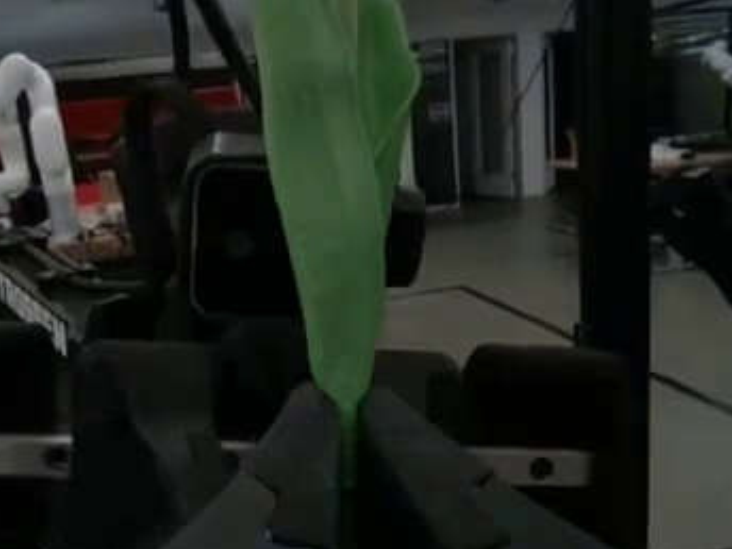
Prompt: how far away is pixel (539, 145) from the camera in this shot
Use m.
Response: Looks like 5.895 meters.

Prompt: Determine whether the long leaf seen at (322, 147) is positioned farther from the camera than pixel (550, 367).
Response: no

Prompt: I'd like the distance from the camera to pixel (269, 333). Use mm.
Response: I'd estimate 188 millimeters.

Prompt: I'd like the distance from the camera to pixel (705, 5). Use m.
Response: It's about 5.358 meters away.

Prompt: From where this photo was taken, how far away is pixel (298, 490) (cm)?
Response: 6.9 centimeters from the camera.

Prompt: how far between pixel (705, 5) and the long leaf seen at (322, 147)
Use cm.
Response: approx 612.1 centimeters

